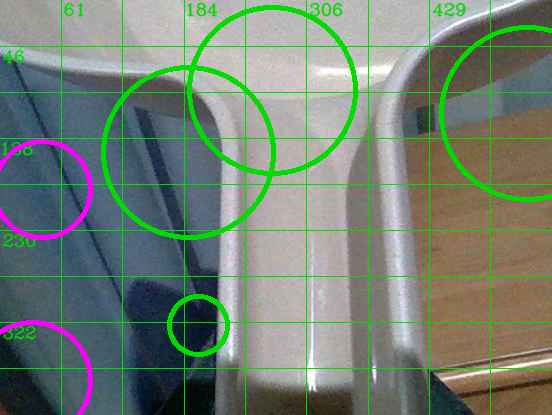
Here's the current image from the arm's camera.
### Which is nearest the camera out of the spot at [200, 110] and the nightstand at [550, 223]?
spot at [200, 110]

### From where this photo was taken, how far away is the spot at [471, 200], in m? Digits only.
0.615

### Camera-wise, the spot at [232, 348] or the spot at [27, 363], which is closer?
spot at [232, 348]

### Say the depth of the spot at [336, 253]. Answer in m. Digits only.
0.094

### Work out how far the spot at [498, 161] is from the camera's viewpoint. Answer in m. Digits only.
0.671

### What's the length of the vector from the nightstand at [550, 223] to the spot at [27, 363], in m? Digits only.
0.831

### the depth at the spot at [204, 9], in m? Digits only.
0.184

